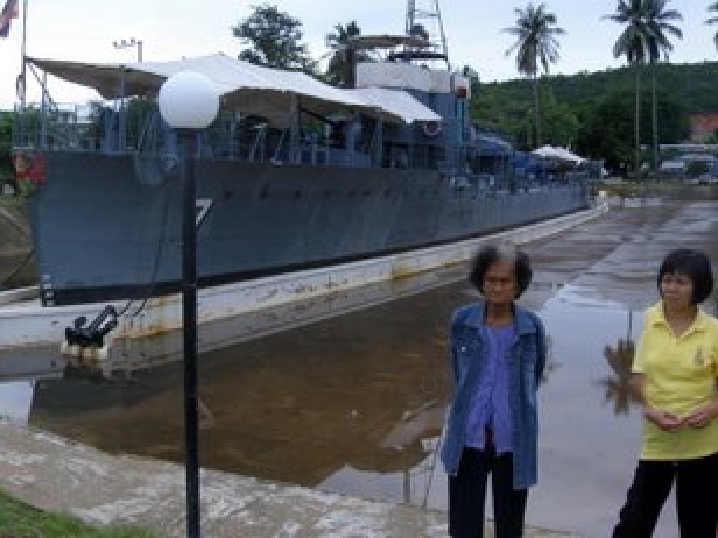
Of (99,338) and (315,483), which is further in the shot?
(99,338)

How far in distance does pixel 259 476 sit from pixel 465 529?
21.7ft

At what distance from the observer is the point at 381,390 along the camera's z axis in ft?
51.0

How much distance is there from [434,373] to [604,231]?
32.0m

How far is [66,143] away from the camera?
68.1 ft

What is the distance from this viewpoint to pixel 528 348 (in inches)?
183

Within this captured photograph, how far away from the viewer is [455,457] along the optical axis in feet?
15.3

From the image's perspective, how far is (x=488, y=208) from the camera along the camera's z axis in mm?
38687

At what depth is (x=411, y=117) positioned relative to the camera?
28.8 meters

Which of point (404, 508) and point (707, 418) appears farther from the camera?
point (404, 508)

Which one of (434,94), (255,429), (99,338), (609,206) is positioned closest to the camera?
(255,429)

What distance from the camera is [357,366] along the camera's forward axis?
1735 cm

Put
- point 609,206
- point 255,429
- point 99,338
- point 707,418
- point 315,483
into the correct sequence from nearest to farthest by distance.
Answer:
point 707,418 → point 315,483 → point 255,429 → point 99,338 → point 609,206

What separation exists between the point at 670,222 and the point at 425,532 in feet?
157

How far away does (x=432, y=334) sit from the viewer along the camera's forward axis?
20.6 m

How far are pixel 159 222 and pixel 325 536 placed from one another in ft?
47.5

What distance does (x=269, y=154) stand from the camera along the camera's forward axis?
92.0 ft

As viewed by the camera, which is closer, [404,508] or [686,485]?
[686,485]

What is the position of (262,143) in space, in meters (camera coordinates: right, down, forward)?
(-1.44, -1.96, 23.50)

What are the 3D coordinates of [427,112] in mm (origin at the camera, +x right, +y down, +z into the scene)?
(1420, -3204, 30181)

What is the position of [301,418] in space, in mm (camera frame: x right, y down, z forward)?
(-500, 1391, 13976)

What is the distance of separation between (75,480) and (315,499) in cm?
137

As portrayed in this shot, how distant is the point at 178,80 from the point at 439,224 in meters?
27.4
